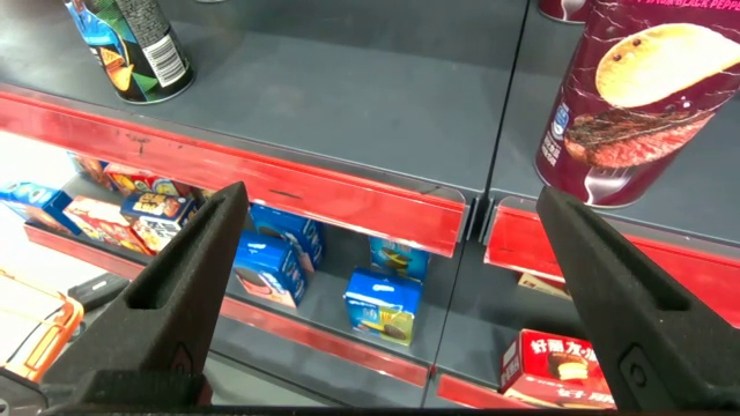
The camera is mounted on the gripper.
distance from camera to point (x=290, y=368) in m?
0.830 metres.
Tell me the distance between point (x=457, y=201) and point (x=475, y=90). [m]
0.107 metres.
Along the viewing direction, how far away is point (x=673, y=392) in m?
0.069 metres.
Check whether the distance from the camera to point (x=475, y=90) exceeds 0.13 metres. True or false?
True.
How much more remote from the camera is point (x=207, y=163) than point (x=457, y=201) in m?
0.053 metres.
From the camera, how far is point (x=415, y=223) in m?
0.250 metres.
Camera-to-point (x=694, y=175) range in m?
0.228 metres.
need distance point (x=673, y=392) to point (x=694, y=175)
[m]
0.220 metres.
